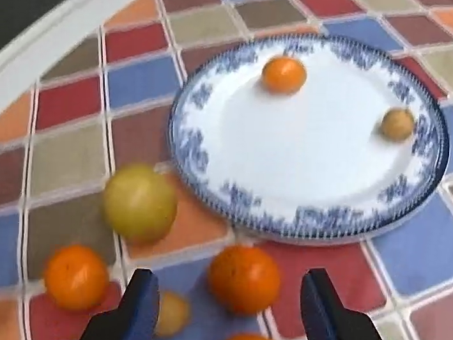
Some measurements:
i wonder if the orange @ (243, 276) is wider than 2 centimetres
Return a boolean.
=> true
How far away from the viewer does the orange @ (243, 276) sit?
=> The depth is 19.6 centimetres.
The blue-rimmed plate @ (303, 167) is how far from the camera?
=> Estimated at 27.5 centimetres.
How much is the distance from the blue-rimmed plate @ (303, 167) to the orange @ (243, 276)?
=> roughly 10.8 centimetres
